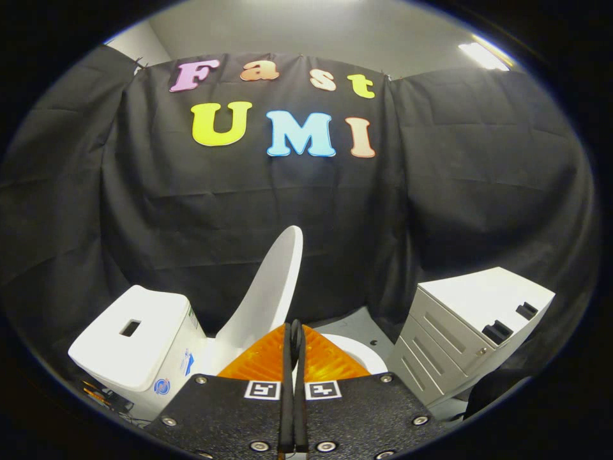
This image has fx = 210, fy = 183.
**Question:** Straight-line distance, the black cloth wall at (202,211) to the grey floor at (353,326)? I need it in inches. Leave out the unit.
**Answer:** 47.5

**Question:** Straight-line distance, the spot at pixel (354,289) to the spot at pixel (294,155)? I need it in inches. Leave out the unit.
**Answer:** 39.8

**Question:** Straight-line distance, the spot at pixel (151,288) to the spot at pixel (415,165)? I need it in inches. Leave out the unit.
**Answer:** 67.9

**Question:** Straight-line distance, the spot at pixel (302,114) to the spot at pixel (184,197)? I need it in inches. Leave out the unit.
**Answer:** 32.6

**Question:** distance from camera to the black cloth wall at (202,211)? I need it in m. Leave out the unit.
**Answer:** 0.934

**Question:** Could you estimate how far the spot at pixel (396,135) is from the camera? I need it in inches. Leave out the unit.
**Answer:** 47.1

